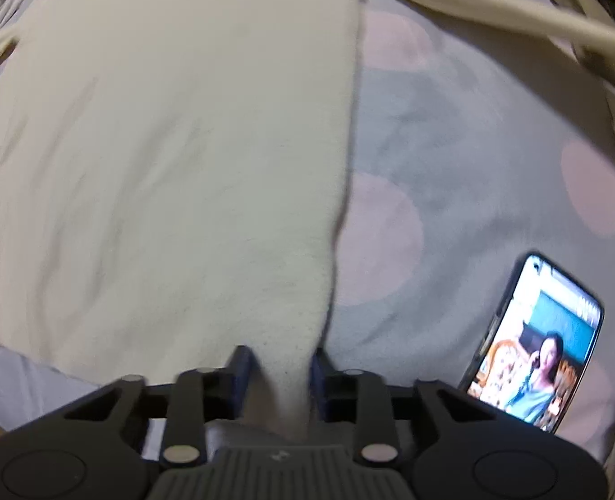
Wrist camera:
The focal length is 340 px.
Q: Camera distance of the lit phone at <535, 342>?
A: around 14.6cm
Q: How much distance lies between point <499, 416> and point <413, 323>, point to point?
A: around 9.7cm
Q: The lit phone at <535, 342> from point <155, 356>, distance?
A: around 20.4cm
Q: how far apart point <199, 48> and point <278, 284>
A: around 17.5cm
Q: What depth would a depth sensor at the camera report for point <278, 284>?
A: around 16.3cm
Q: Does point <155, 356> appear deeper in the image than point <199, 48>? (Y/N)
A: N
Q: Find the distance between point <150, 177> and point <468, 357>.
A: around 20.0cm
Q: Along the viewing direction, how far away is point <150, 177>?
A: around 17.9cm
